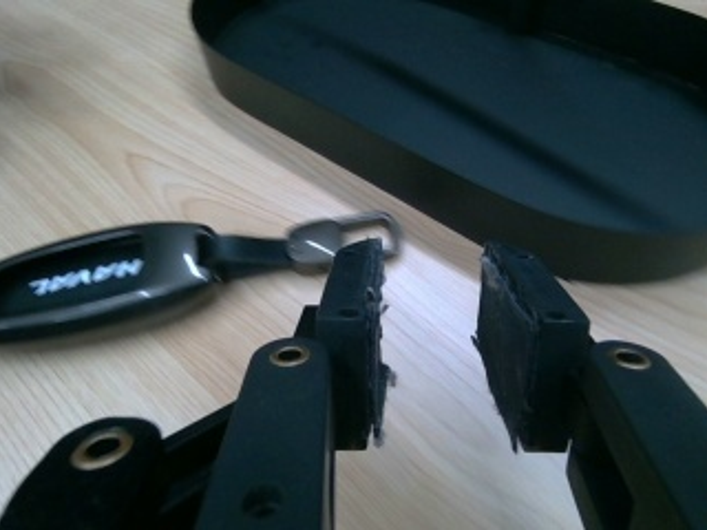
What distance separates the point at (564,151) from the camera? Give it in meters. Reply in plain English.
About 0.205 m from the camera.
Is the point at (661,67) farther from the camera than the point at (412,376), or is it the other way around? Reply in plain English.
It's the point at (661,67).
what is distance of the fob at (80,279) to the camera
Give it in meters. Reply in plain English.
The fob at (80,279) sits about 0.168 m away.
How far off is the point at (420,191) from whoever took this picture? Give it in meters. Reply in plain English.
I'd say 0.183 m.
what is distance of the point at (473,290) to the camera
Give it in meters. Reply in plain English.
Estimated at 0.168 m.
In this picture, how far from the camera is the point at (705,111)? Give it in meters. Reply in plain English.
Maybe 0.214 m.
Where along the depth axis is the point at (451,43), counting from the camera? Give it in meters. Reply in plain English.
Looks like 0.262 m.
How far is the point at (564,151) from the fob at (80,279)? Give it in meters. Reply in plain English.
About 0.196 m.
